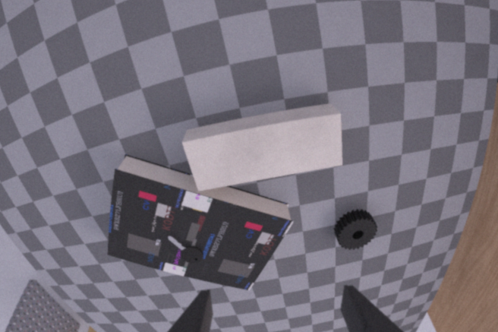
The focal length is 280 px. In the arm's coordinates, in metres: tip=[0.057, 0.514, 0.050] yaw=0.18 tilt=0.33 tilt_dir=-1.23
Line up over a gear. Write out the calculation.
Gear: at (353, 225)
Spot straight below the gripper: (258, 166)
Gap right in the picture ≈ 0.115 m
Gap up in the picture ≈ -0.094 m
Picture right, in the arm's axes = (cos(yaw), sin(yaw)) = (cos(0.18), sin(0.18)) = (0.984, 0.179)
Picture up, in the arm's axes = (-sin(yaw), cos(yaw)) = (-0.179, 0.984)
Move = gap right * picture right + gap up * picture up = 0.115 * (0.984, 0.179) + (-0.094) * (-0.179, 0.984) = (0.130, -0.072) m
New position = tip + move = (0.057, 0.514) + (0.130, -0.072) = (0.187, 0.442) m
Length of the move = sqrt(0.130^2 + (-0.072)^2) = 0.149 m
Lined up already (within 0.02 m)? 0.149 >= 0.02, so no
